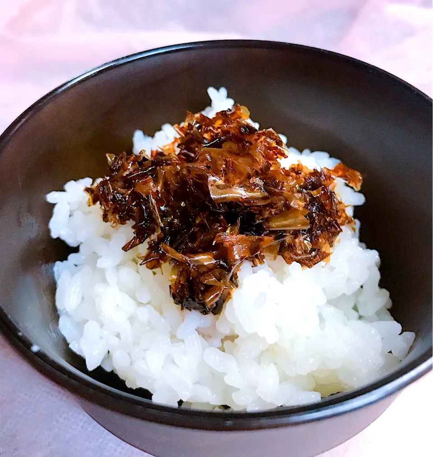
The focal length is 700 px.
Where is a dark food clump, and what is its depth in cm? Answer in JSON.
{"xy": [221, 205], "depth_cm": 15.4}
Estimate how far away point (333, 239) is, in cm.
16.4
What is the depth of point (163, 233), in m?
0.158
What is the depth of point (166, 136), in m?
0.188
